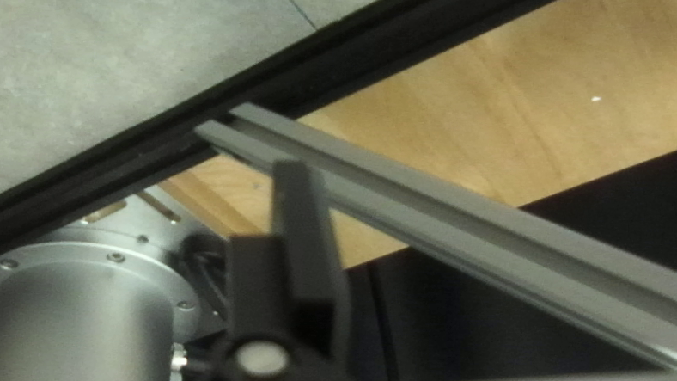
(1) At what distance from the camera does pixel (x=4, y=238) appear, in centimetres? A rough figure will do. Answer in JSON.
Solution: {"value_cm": 41}
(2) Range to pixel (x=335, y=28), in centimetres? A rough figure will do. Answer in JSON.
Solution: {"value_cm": 34}
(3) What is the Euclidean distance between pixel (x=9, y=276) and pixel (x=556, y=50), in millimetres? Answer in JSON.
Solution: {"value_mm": 283}
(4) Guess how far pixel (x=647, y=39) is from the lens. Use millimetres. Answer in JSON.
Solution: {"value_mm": 364}
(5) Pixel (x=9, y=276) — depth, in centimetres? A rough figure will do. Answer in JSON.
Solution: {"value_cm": 46}
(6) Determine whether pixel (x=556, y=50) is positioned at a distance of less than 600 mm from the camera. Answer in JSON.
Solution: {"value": true}
